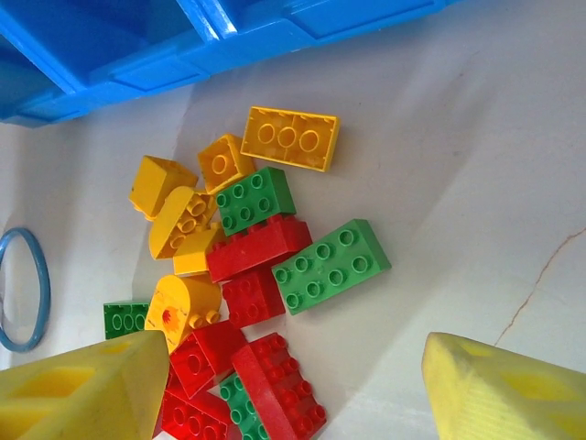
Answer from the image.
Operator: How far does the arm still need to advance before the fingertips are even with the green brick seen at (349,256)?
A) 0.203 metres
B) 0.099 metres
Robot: B) 0.099 metres
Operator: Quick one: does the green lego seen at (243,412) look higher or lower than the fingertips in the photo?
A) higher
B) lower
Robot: B) lower
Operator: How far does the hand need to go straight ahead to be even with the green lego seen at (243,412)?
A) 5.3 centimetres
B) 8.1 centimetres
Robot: B) 8.1 centimetres
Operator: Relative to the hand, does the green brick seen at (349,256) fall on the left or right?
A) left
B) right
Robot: B) right
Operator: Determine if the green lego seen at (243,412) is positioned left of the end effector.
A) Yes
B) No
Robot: A) Yes
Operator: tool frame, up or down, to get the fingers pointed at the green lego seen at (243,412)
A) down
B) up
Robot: A) down
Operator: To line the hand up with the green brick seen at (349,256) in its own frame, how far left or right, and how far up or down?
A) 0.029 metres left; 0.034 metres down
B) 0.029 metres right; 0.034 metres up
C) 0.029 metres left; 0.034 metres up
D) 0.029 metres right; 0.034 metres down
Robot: D) 0.029 metres right; 0.034 metres down
